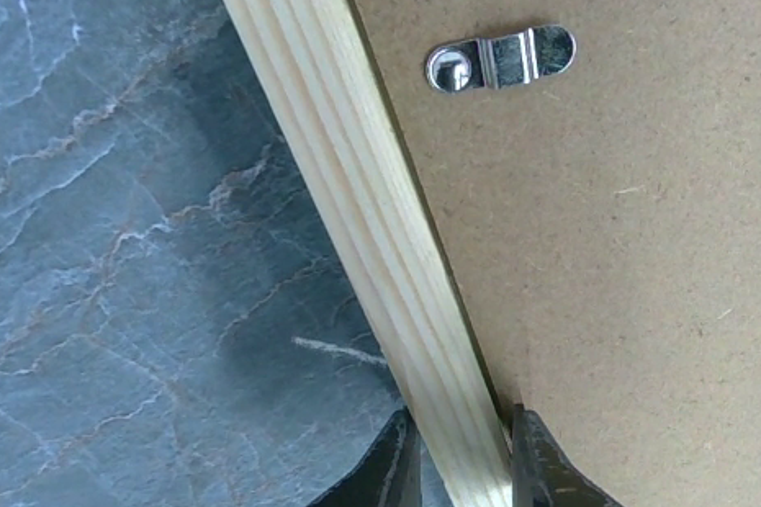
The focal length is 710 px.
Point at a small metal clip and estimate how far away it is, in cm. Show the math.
Pixel: (508, 61)
Opposite edges: (426, 74), (574, 47)
Apparent span = sqrt((574 - 426)^2 + (74 - 47)^2) = 150 px
True span: about 2.5 cm
Depth = focal length * true span / apparent span = 710 * 2.5 / 150 = 11.8 cm
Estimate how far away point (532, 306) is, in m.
0.15
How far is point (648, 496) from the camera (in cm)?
18.1
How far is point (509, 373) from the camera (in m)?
0.15
